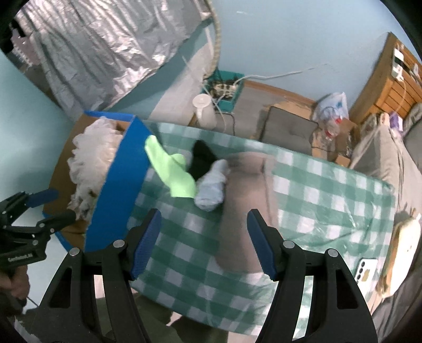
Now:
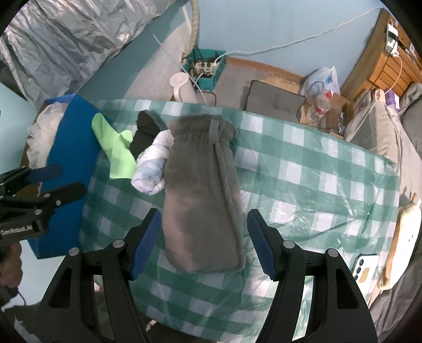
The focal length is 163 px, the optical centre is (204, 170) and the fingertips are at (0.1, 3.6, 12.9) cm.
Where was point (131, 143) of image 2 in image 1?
[189, 167]
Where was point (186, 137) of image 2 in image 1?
[245, 168]
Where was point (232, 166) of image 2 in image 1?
[272, 191]
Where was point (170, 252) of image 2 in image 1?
[219, 258]
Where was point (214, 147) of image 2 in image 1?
[264, 178]
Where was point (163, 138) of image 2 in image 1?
[221, 166]
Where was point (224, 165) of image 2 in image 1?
[270, 191]
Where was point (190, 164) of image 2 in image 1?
[246, 189]
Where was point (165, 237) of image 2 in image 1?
[219, 246]
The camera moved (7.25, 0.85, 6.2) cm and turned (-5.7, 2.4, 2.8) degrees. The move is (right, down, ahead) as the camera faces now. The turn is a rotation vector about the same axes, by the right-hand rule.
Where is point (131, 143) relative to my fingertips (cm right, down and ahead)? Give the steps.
In image 1: (189, 167)
Lens distortion: too large to triangulate
Depth by eye ≈ 23.2 cm
Right of the camera ≈ -11.3 cm
Down from the camera ≈ -4.2 cm
From the fingertips = (right, down, depth) - fingertips = (-11.3, -4.2, 23.2) - (0.1, 3.6, 12.9) = (-11.4, -7.8, 10.3) cm
Would the fingertips close on that exact spot? no
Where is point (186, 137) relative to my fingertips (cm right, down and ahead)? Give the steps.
In image 1: (245, 168)
Lens distortion: small
Corrected for the turn = (245, 168) rotated by (5.7, -2.4, -2.8) degrees = (238, 150)
Shift in x = 238 - 186 = 52 px
Pixels from centre = 238 - 204 = 34 px
Depth = (focal length * move right - pixels from centre * move ahead) / shift = (163 * 7.25 - 34 * 6.2) / 52 = (1181.75 - 210.8) / 52 = 970.95 / 52 = 18.7 cm
Right of the camera = (x - centre x) * depth / focal length = (186 - 204) * 18.7 / 163 = -2.1 cm
Down from the camera = (y - centre y) * depth / focal length = (137 - 170) * 18.7 / 163 = -3.8 cm
From the fingertips = (right, down, depth) - fingertips = (-2.1, -3.8, 18.7) - (0.1, 3.6, 12.9) = (-2.2, -7.4, 5.8) cm
Would the fingertips close on that exact spot? no
